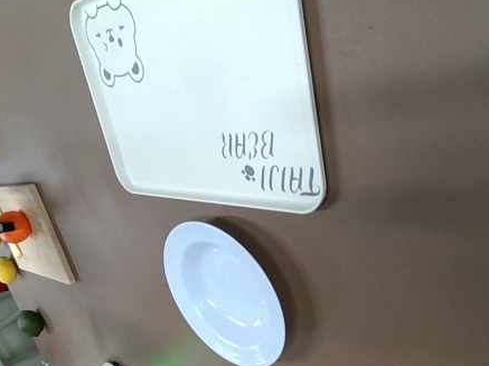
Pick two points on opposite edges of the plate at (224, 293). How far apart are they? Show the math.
True size ≈ 22.0 cm
Opposite edges: (175, 226), (274, 364)
Apparent size = √((274 − 175)² + (364 − 226)²) = 170 px
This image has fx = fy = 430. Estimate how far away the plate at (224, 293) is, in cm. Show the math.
Distance = focal length × true size ÷ apparent size = 430 × 22.0 ÷ 170 = 55.6 cm
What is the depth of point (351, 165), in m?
0.41
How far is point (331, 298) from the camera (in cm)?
49.2
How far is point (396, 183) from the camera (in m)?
0.38
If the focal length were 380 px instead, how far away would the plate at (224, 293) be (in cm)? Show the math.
Distance = focal length × true size ÷ apparent size = 380 × 22.0 ÷ 170 = 49.2 cm
